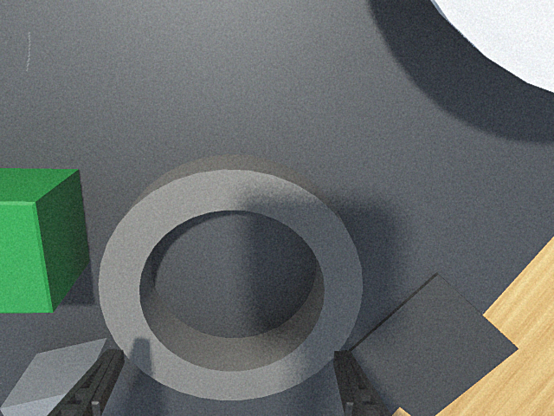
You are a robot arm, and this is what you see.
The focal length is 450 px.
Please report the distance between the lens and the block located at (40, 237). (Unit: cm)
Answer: I'd estimate 15.5 cm.
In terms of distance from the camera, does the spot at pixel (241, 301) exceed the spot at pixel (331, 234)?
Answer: yep
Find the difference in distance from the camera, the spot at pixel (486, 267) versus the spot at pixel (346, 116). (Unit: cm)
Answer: That's about 2.9 cm.
